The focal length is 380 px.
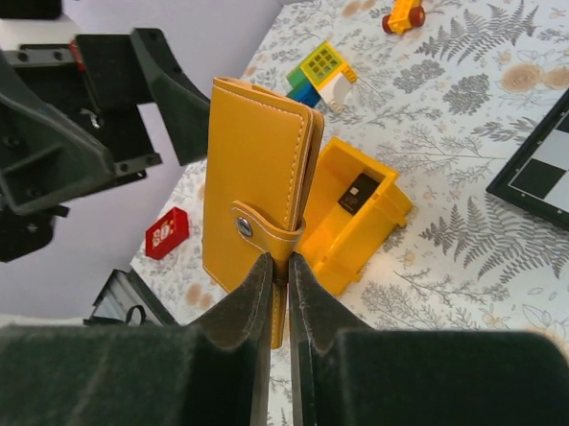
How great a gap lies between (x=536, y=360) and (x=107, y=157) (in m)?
0.17

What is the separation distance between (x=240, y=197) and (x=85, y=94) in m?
0.16

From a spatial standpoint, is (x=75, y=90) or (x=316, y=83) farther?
(x=316, y=83)

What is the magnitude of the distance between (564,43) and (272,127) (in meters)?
0.47

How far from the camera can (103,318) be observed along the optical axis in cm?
79.5

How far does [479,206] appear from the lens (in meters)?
0.41

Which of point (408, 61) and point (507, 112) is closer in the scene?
point (507, 112)

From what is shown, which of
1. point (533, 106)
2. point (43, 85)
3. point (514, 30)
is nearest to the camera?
point (43, 85)

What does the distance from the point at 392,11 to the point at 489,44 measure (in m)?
0.17

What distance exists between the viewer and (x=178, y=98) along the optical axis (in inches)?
9.69

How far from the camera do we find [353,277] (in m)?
0.46

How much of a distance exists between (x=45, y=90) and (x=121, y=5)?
60.9cm

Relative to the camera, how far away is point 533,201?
1.183ft

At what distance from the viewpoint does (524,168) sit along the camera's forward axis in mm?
378

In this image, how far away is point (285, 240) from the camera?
0.450 ft

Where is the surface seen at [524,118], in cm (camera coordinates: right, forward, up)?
(27.1, 42.0, 10.7)

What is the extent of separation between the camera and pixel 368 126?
1.847 feet

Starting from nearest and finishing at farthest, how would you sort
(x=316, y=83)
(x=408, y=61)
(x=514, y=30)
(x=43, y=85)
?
1. (x=43, y=85)
2. (x=514, y=30)
3. (x=408, y=61)
4. (x=316, y=83)

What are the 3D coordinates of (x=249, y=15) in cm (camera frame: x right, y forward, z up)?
(-8.1, 87.9, 46.3)

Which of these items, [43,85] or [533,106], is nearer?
[43,85]

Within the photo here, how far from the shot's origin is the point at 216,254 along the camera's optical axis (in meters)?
0.19

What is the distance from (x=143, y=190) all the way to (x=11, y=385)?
865mm

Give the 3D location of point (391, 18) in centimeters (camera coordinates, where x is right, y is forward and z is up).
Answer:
(16.8, 58.7, 30.6)
